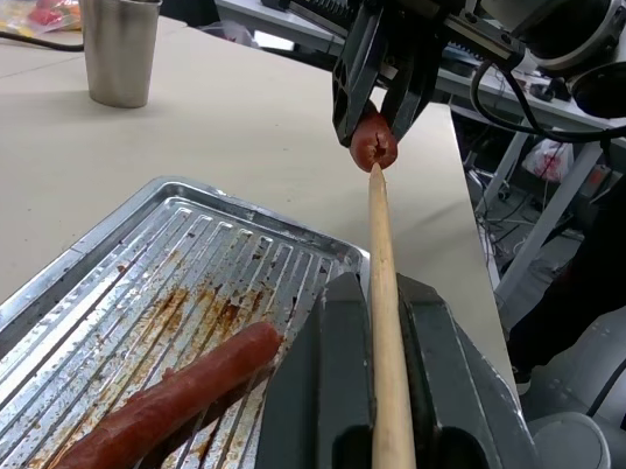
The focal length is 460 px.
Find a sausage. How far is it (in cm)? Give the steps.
Position in the image: (154, 412)
Edge pixels: (141, 391), (172, 431)
Size in the image = sqrt((172 - 141)^2 + (431 - 391)^2) = 51 px
Physical size ≈ 1.8 cm
Depth = focal length * physical size / size in the image = 460 * 1.8 / 51 = 16.2 cm
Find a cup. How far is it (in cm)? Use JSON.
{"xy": [120, 15], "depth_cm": 35.8}
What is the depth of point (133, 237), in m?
0.24
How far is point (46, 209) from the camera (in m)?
0.24
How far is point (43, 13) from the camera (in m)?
0.51
